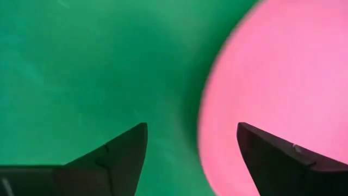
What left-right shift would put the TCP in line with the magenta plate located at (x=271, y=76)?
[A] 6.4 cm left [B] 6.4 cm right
[B]
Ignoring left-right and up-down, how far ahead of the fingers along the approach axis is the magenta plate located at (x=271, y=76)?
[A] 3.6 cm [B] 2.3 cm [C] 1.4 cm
[A]
